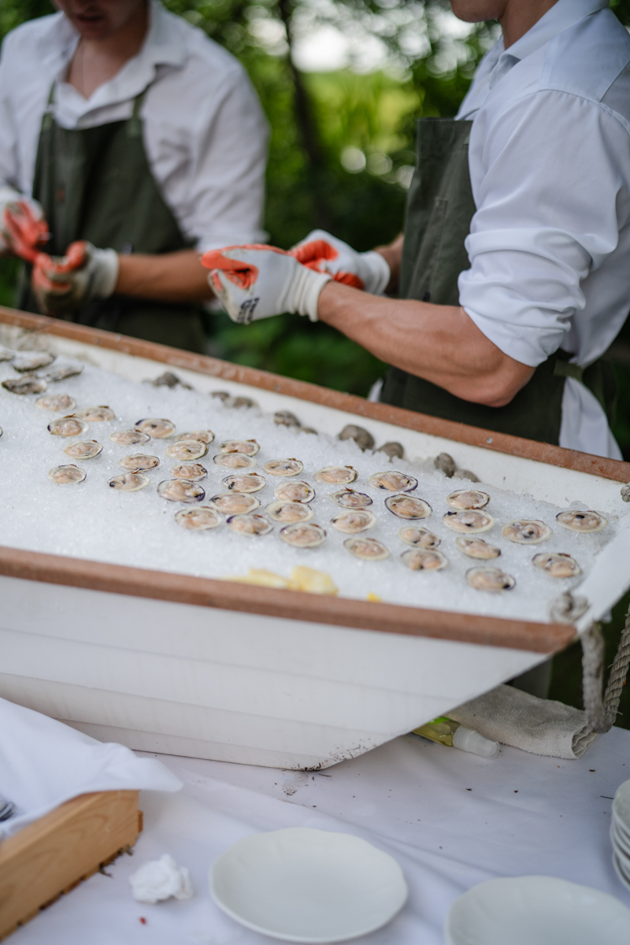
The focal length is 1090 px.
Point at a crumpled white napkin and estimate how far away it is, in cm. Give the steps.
Position in the image: (527, 722)
Edges: (451, 709), (595, 737)
Size in pixels = √((595 - 451)² + (737 - 709)²) = 147 px
Real size ≈ 17.8 cm
Distance = focal length · real size / size in pixels = 1090 · 17.8 / 147 = 132.0 cm
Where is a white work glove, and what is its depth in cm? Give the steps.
Position in the image: (263, 283)
Edges: (202, 264), (318, 294)
Size in pixels = √((318 - 202)² + (294 - 264)²) = 120 px
Real size ≈ 17.7 cm
Distance = focal length · real size / size in pixels = 1090 · 17.7 / 120 = 160.8 cm
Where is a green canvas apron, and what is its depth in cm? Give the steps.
Position in the image: (440, 288)
Edges: (417, 127), (522, 435)
Size in pixels = √((522 - 417)² + (435 - 127)²) = 325 px
Real size ≈ 47.8 cm
Distance = focal length · real size / size in pixels = 1090 · 47.8 / 325 = 160.3 cm
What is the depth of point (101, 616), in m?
1.17
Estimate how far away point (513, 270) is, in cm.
138.5
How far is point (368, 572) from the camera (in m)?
1.21
